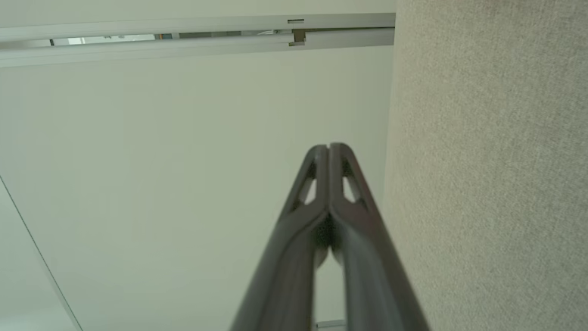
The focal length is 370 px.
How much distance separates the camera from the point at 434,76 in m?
0.31

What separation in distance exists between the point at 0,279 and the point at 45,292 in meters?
0.12

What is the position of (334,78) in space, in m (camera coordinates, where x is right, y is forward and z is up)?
(0.091, 0.829, 0.197)

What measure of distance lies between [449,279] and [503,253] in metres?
0.09

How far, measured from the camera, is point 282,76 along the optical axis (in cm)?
82.4

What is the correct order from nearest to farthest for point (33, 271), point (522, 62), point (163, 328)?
point (522, 62)
point (33, 271)
point (163, 328)

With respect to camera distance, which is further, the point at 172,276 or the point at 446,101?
the point at 172,276

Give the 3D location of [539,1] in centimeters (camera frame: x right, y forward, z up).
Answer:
(12.5, 17.4, 8.3)

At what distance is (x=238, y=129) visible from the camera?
0.89m

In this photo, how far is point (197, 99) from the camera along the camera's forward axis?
84.1 centimetres

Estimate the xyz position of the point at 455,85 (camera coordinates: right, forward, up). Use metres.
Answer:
(0.122, 0.272, 0.060)

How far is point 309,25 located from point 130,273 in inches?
33.87

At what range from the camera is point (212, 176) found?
3.145 feet

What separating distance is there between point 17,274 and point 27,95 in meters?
0.58

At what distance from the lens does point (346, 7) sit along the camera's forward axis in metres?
0.76

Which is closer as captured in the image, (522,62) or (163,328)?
(522,62)

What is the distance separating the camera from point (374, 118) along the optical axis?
0.89m

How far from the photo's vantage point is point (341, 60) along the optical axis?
80.7cm

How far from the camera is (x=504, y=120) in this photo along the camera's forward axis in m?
0.22

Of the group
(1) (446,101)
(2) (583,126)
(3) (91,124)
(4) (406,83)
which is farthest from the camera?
(3) (91,124)

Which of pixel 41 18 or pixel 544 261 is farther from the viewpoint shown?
pixel 41 18

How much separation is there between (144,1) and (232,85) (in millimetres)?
242

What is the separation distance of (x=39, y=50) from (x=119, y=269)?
2.081 ft
